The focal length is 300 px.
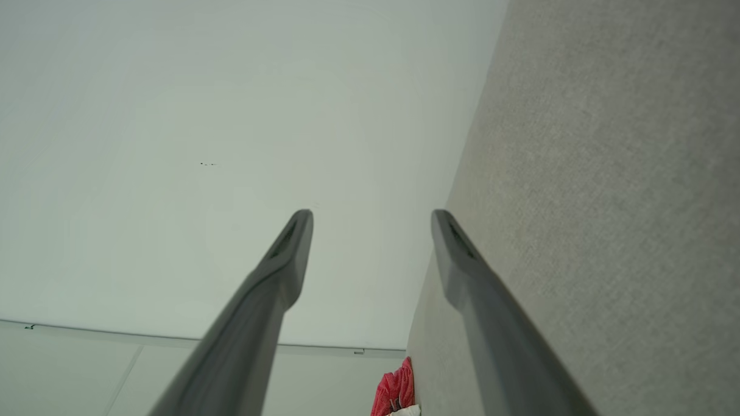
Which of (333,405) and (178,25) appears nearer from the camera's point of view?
(178,25)

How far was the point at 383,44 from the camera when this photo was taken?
519 mm

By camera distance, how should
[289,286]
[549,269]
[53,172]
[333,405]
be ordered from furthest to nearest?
[333,405], [53,172], [549,269], [289,286]

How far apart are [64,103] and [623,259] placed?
0.937 meters

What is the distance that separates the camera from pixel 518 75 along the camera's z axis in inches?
10.86

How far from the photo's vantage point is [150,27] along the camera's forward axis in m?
0.517

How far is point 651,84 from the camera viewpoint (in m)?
0.141

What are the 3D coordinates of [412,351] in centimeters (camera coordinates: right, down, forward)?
(9.1, 30.5, 63.8)

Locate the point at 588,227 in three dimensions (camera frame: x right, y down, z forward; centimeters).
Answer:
(13.1, 1.2, 17.6)

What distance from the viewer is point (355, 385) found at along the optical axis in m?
1.047

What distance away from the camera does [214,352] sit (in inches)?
2.40

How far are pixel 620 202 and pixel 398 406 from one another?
0.554 m

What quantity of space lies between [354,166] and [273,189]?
210 millimetres

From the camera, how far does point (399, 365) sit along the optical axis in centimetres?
110.4

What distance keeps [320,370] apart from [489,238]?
1.006 meters

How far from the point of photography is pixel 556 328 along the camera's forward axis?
19.7 centimetres

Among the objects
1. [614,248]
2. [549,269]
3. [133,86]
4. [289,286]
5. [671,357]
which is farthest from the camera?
[133,86]

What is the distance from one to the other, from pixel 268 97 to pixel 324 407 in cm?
97.7

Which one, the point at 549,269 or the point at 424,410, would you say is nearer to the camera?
the point at 549,269

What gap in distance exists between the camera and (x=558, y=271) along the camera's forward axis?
198 millimetres

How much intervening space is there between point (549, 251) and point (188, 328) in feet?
4.153

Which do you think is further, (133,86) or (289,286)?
(133,86)

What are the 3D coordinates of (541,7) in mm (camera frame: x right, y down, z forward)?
(145, -169, 241)
